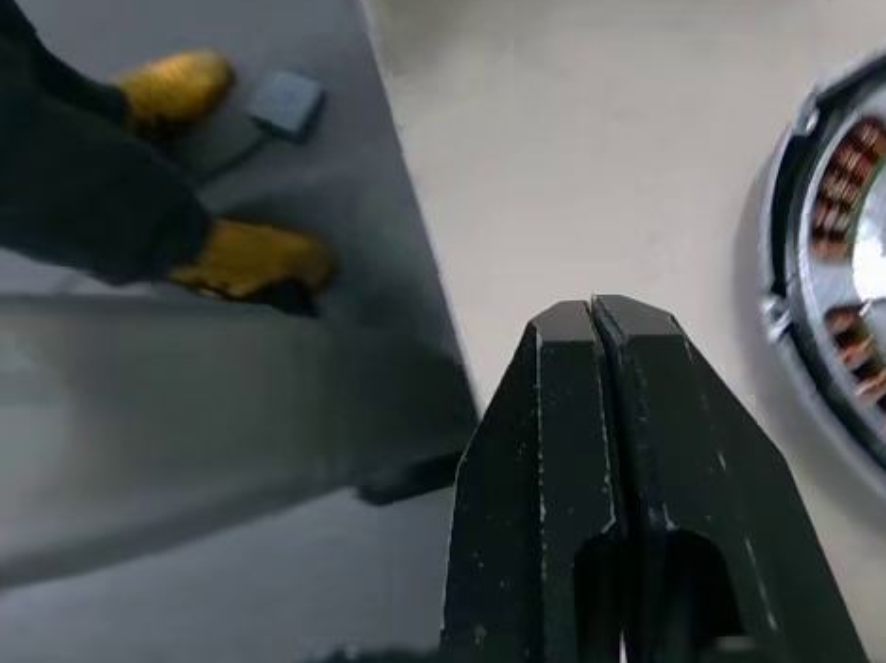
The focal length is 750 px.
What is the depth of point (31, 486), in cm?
21.5
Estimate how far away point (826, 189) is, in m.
0.13
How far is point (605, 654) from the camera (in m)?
0.06
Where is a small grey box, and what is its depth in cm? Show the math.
Location: (284, 106)
Edges: (270, 133), (299, 76)
Size in the image = sqrt((299 - 270)^2 + (133 - 76)^2) = 64 px
True size ≈ 8.3 cm
Distance = focal length * true size / size in the image = 750 * 8.3 / 64 = 97.3 cm
